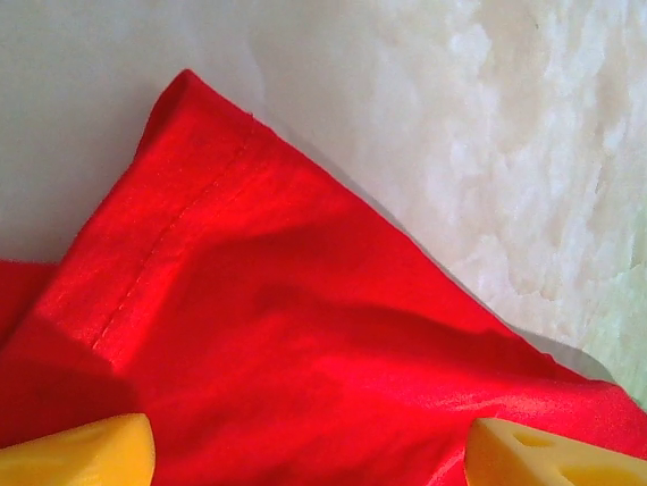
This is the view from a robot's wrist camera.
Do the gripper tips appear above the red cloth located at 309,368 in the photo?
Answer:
no
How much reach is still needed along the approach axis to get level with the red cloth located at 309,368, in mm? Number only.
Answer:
28
